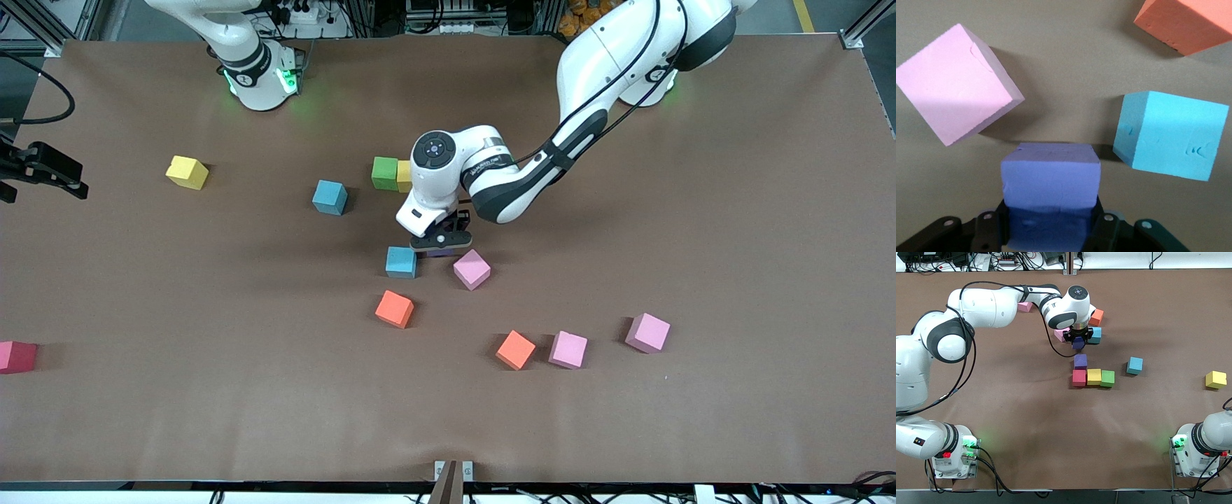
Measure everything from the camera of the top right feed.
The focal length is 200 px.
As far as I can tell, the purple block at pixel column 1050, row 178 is 11.9 cm from the camera.
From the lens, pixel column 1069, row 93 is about 19.9 cm away.
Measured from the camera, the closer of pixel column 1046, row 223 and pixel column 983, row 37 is pixel column 1046, row 223.
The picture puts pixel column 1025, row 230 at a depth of 12.5 cm.
